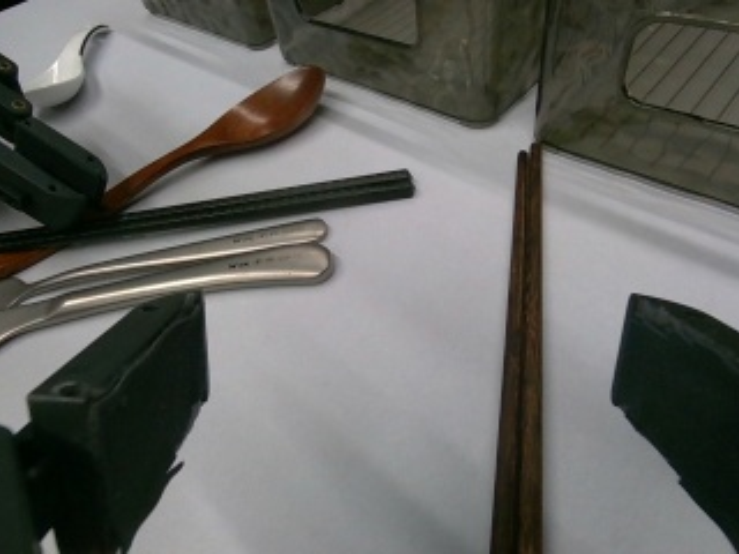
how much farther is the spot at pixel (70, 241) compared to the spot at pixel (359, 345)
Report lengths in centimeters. Something like 5.4cm.
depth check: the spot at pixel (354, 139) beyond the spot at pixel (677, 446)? Yes.
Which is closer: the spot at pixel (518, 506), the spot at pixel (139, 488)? Closer: the spot at pixel (139, 488)
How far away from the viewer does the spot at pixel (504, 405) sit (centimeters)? Estimated at 14.6cm.
